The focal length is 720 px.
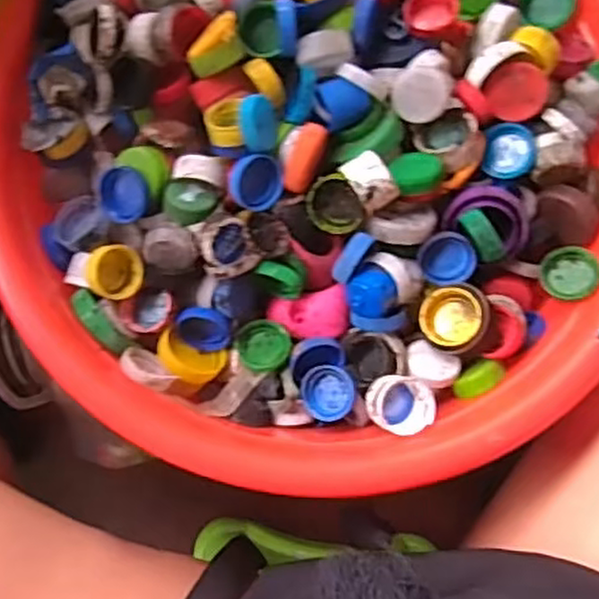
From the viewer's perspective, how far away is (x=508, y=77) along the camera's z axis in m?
0.423

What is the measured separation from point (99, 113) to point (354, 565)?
0.921ft

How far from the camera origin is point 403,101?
417mm

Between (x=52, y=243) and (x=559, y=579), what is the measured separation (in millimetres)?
320

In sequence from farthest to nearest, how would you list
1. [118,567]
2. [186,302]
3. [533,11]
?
[533,11]
[186,302]
[118,567]

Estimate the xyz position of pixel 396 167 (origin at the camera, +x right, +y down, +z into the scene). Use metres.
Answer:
(0.054, -0.075, 0.415)

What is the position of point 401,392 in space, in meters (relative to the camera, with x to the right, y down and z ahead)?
(0.056, 0.052, 0.414)

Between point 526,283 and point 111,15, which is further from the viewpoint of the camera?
point 526,283

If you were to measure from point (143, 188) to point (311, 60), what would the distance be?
0.390 feet

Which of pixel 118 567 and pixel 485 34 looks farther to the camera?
pixel 485 34

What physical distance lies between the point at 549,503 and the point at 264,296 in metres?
0.207

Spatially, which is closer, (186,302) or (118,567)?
(118,567)

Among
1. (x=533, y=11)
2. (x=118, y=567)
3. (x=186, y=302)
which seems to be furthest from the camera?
(x=533, y=11)

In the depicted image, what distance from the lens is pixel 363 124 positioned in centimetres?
41.2

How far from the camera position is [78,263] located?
409 mm

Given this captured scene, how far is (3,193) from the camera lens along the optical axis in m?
0.391

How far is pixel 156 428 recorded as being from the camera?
0.377 meters

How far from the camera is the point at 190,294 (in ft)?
1.356

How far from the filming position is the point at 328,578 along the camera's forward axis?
1.034 ft

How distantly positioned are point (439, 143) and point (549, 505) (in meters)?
0.222

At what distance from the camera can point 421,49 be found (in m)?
0.422

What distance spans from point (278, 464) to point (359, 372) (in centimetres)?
8.4

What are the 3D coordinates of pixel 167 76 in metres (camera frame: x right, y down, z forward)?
(-0.079, -0.131, 0.414)
